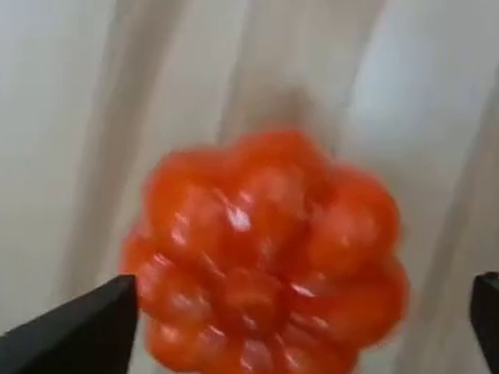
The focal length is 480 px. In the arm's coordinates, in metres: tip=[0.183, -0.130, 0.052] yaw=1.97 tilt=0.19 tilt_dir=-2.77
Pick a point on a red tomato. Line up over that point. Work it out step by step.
Red tomato: pixel (263, 254)
Spot straight below the gripper: (305, 286)
Offset right in the picture ≈ -0.010 m
Offset up in the picture ≈ 0.009 m
Picture right, in the arm's axes = (cos(yaw), sin(yaw)) = (cos(1.97), sin(1.97)) = (-0.389, 0.921)
Picture up, in the arm's axes = (-sin(yaw), cos(yaw)) = (-0.921, -0.389)
Move = offset right * picture right + offset up * picture up = -0.010 * (-0.389, 0.921) + 0.009 * (-0.921, -0.389) = (-0.004, -0.013) m
Goal = tip + move = (0.183, -0.130) + (-0.004, -0.013) = (0.179, -0.143) m
Distance to move = sqrt((-0.004)^2 + (-0.013)^2) = 0.014 m
Lined up to begin with (within 0.02 m)? 0.014 < 0.02, so yes
